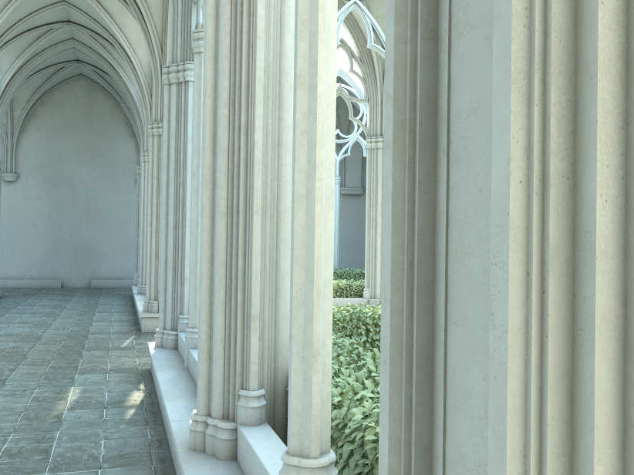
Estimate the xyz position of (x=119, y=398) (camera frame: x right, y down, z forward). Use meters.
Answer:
(-2.18, 1.78, 7.61)

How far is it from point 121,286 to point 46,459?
20.5m

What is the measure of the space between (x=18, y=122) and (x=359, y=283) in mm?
15491

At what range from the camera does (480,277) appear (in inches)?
44.3

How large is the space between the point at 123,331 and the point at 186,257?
16.4 feet

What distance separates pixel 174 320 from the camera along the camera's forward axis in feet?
29.3

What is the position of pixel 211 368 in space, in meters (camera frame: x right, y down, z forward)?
(-0.70, 0.88, 4.59)

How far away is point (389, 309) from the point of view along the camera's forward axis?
129 cm

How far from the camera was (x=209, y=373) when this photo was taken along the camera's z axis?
15.0ft

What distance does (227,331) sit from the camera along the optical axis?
14.8 ft

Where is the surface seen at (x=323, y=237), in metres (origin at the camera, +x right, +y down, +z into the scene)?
(0.03, 0.00, 3.06)

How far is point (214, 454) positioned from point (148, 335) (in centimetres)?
854

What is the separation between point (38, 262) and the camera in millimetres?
24698

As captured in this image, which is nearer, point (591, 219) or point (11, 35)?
point (591, 219)

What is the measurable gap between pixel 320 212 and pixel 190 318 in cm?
478

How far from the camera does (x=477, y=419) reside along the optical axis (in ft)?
3.69

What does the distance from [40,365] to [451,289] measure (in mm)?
9346

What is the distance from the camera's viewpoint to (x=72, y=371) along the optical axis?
9123 millimetres

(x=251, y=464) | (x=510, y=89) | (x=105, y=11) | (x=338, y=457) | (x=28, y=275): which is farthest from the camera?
(x=28, y=275)

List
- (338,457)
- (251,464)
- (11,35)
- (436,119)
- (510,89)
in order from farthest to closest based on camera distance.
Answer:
(11,35) → (251,464) → (338,457) → (436,119) → (510,89)

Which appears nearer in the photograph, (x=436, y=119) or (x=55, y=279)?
(x=436, y=119)

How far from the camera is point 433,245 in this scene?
4.19 ft

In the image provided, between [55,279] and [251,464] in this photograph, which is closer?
[251,464]
